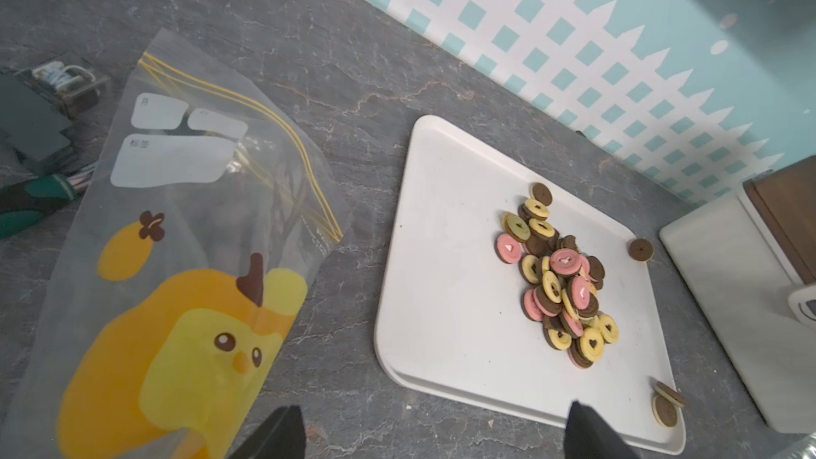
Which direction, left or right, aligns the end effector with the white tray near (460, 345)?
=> right
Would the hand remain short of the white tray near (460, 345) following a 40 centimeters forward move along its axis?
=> no
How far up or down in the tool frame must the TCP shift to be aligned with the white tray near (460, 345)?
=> 14.4 centimeters down
